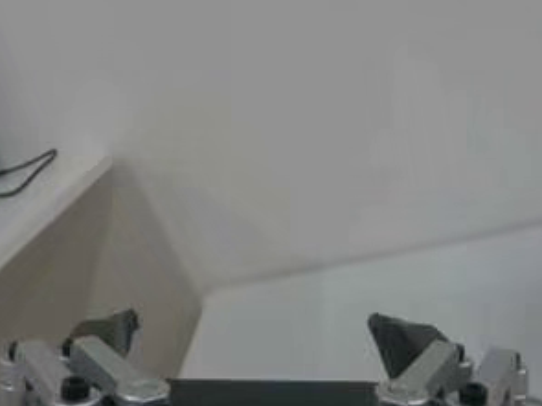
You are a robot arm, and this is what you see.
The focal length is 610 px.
Say the depth of the point at x=300, y=125. Tell me briefly.
It's roughly 69.3 centimetres from the lens.

How far is the point at x=74, y=59 from where the picture was taken? Tell me briefly.
The depth is 68.8 centimetres.

How far from the camera would you say the point at x=81, y=281 is? Tell me briefly.
79.0 centimetres.

The point at x=74, y=59 from the point at x=158, y=364, distance? Tell me briefly.
41.4 centimetres or so.

Give the depth of the point at x=52, y=138 relative to the camera. Tell me briefly.
The camera is 72.4 centimetres from the point at x=52, y=138.

